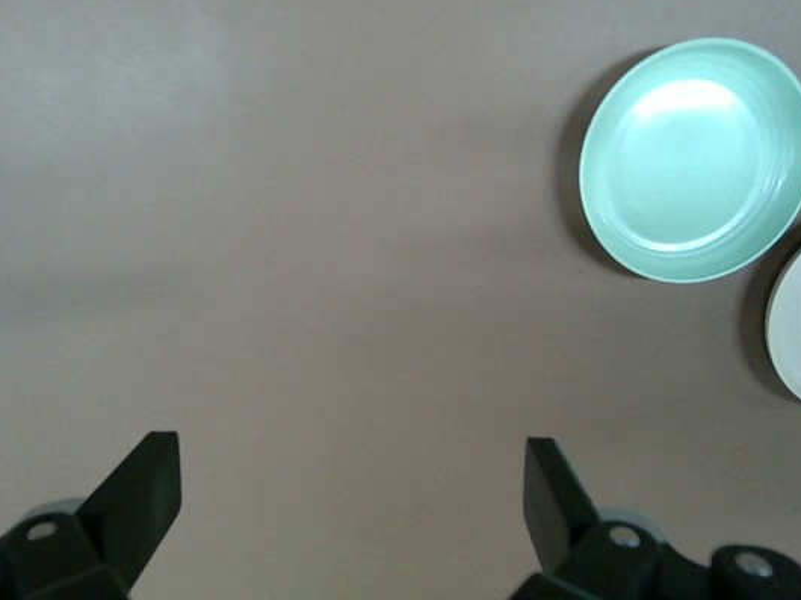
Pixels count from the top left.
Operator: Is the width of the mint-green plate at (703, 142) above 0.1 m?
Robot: yes
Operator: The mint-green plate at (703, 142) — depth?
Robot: around 0.490 m
